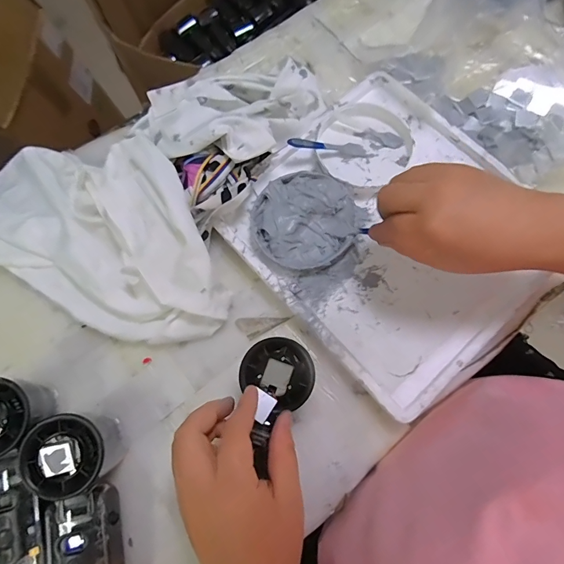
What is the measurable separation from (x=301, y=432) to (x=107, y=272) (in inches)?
8.92

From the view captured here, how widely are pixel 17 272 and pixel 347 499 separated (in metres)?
0.37

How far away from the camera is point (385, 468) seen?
1.013ft

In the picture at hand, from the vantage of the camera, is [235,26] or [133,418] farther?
[235,26]

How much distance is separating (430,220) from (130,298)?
26.9 centimetres

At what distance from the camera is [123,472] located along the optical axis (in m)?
0.33

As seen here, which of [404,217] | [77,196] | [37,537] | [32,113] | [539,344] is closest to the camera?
[404,217]

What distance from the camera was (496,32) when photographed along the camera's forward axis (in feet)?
1.37

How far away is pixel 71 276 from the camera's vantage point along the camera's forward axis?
1.214ft

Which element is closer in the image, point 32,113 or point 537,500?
point 537,500

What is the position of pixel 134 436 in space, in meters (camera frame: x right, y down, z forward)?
(-0.126, 0.134, 0.338)

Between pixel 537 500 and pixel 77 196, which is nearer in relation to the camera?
pixel 537 500

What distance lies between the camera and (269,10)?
2.868ft

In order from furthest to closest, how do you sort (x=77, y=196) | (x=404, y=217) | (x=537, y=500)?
(x=77, y=196)
(x=404, y=217)
(x=537, y=500)

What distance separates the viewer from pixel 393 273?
351 mm

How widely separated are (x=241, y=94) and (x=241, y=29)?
58.6cm

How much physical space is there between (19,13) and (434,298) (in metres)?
1.00

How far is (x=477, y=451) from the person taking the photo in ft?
0.74

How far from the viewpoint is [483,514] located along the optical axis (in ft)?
0.62

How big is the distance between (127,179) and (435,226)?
0.28 m

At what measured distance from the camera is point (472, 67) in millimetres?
422

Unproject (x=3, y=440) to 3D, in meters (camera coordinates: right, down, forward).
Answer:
(-0.212, 0.121, 0.307)

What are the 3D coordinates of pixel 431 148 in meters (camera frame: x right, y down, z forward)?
(0.157, -0.139, 0.382)
